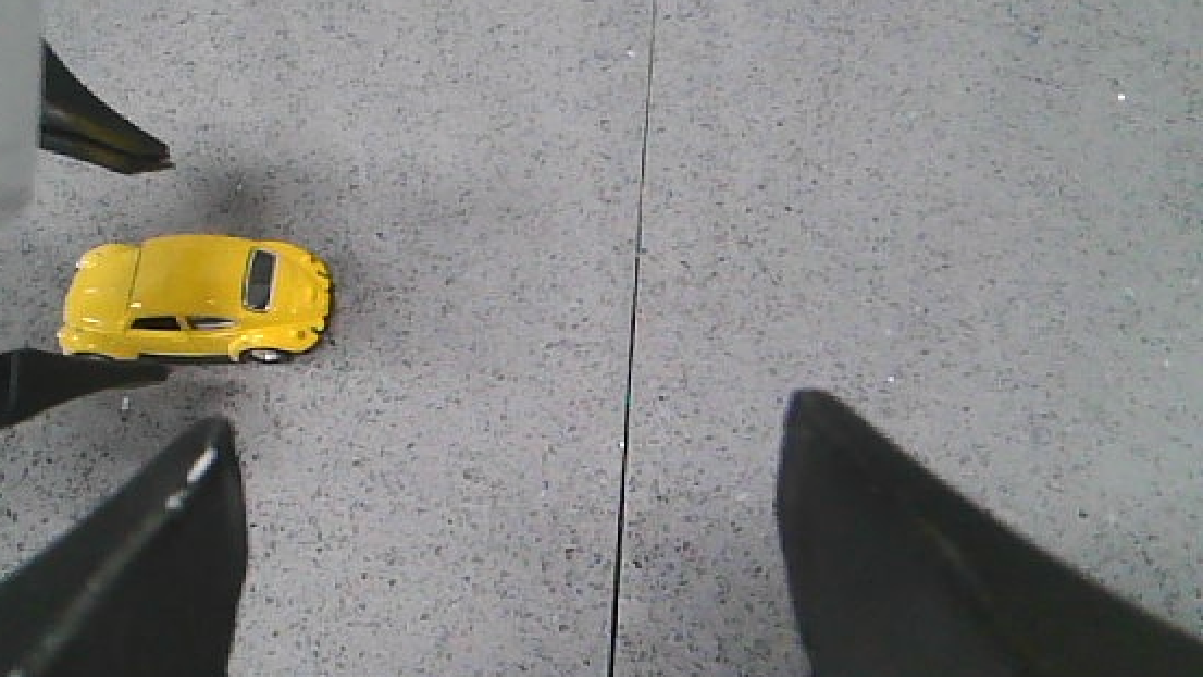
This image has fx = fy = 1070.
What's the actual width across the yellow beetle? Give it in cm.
4.7 centimetres.
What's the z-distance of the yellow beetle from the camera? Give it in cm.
40.5 centimetres.
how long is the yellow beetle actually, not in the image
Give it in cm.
10.3 centimetres.
